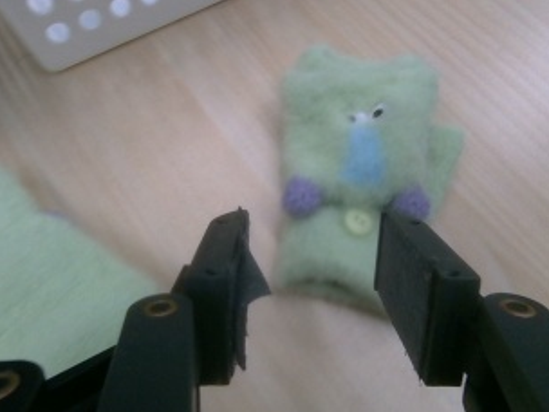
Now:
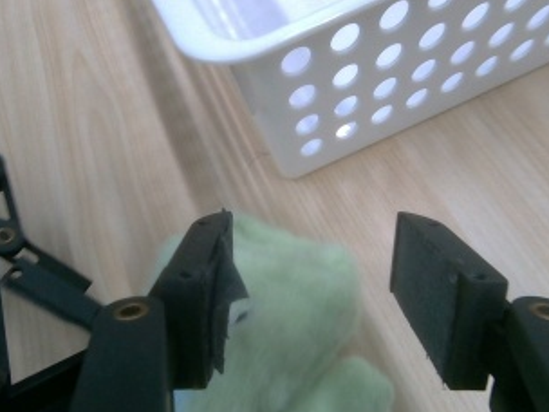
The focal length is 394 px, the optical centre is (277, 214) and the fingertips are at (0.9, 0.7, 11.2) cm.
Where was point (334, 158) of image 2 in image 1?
[94, 53]
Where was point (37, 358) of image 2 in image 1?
out of view
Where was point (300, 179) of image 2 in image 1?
[64, 72]
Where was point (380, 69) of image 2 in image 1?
out of view
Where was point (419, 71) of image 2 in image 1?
out of view
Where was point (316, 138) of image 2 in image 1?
[59, 21]
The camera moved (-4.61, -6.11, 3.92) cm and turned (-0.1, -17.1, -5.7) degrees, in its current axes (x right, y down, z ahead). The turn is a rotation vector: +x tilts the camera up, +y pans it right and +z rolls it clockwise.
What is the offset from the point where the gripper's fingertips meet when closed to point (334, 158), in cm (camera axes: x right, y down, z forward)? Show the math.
Same point in image 1: (94, 53)
Lens distortion: small
Without the rotation = (94, 53) rotated by (0.1, 17.1, 5.7) degrees = (238, 55)
Parallax in y = 55 - 158 = -103 px
Pixels from centre = 55 - 214 = -159 px
Depth = (focal length * move down - pixels from centre * move ahead) / parallax = (394 * (-6.11) - (-159) * 3.92) / (-103) = (-2407.34 - (-623.28)) / (-103) = -1784.06 / (-103) = 17.3 cm
Right of the camera = (x - centre x) * depth / focal length = (334 - 277) * 17.3 / 394 = 2.5 cm
Down from the camera = (y - centre y) * depth / focal length = (158 - 214) * 17.3 / 394 = -2.5 cm
Offset = (right, down, depth) - fingertips = (2.5, -2.5, 17.3) - (0.9, 0.7, 11.2) = (1.6, -3.2, 6.1) cm
Would closing now pinch that exact spot? no
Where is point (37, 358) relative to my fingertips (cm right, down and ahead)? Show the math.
Same point in image 1: out of view, so can't triangulate
Depth: about 16.3 cm
Right of the camera = (x - centre x) * depth / focal length = (37 - 277) * 16.3 / 394 = -9.9 cm
Down from the camera = (y - centre y) * depth / focal length = (358 - 214) * 16.3 / 394 = 6.0 cm
Offset = (right, down, depth) - fingertips = (-9.9, 6.0, 16.3) - (0.9, 0.7, 11.2) = (-10.8, 5.3, 5.1) cm
Would closing now pinch that exact spot? no
